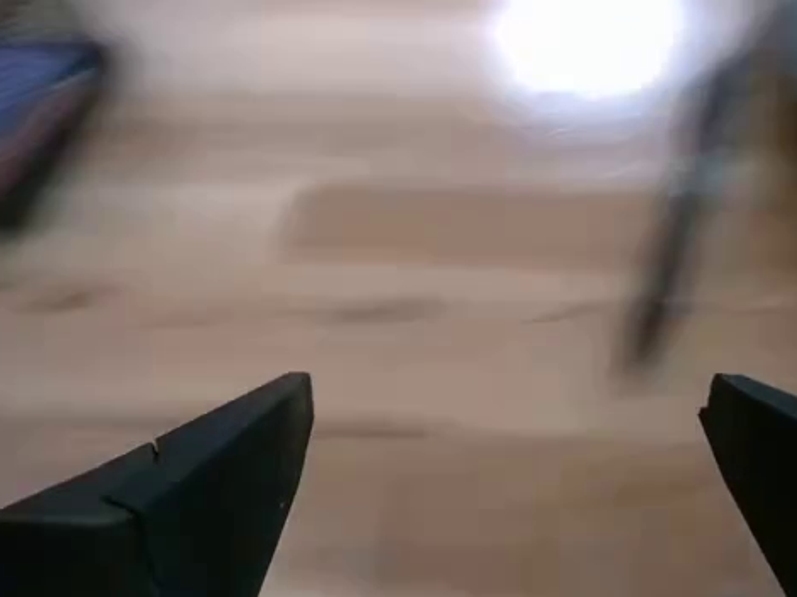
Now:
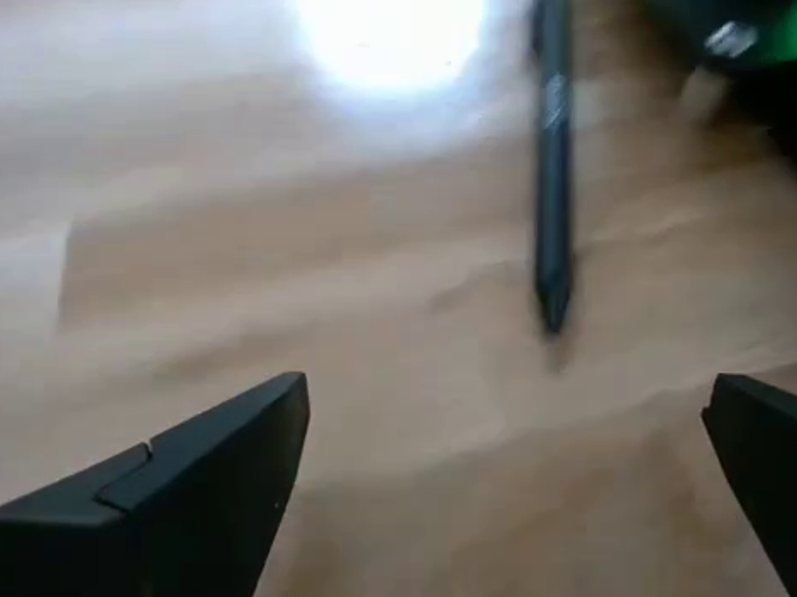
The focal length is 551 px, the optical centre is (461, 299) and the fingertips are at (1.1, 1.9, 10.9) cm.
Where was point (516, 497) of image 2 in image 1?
[570, 479]
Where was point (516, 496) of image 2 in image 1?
[571, 478]
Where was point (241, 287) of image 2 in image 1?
[408, 266]
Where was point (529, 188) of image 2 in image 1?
[657, 241]
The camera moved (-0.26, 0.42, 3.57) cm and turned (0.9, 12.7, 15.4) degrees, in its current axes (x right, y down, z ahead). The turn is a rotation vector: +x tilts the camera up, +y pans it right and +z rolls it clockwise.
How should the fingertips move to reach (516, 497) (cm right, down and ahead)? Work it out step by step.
Same point in image 1: (570, 479)
Lens distortion: small
With the camera's turn undone = (570, 479) rotated by (-0.9, -12.7, -15.4) degrees = (492, 465)
Parallax in y = 465 - 497 = -32 px
Pixels from centre = 465 - 299 = 166 px
Depth = (focal length × move down - pixels from centre × move ahead) / parallax = (551 × 0.42 - 166 × 3.57) / (-32) = (231.42 - 592.62) / (-32) = -361.2 / (-32) = 11.3 cm
Right of the camera = (x - centre x) × depth / focal length = (516 - 461) × 11.3 / 551 = 1.1 cm
Down from the camera = (y - centre y) × depth / focal length = (497 - 299) × 11.3 / 551 = 4.1 cm
Offset = (right, down, depth) - fingertips = (1.1, 4.1, 11.3) - (1.1, 1.9, 10.9) = (0.0, 2.2, 0.4) cm
Is that point where the fingertips would close? no
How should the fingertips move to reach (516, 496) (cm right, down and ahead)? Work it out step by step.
Same point in image 1: (571, 478)
Lens distortion: small
With the camera's turn undone = (571, 478) rotated by (-0.9, -12.7, -15.4) degrees = (493, 464)
Parallax in y = 464 - 496 = -32 px
Pixels from centre = 464 - 299 = 165 px
Depth = (focal length × move down - pixels from centre × move ahead) / parallax = (551 × 0.42 - 165 × 3.57) / (-32) = (231.42 - 589.05) / (-32) = -357.63 / (-32) = 11.2 cm
Right of the camera = (x - centre x) × depth / focal length = (516 - 461) × 11.2 / 551 = 1.1 cm
Down from the camera = (y - centre y) × depth / focal length = (496 - 299) × 11.2 / 551 = 4.0 cm
Offset = (right, down, depth) - fingertips = (1.1, 4.0, 11.2) - (1.1, 1.9, 10.9) = (0.0, 2.1, 0.3) cm
Is that point where the fingertips would close? no
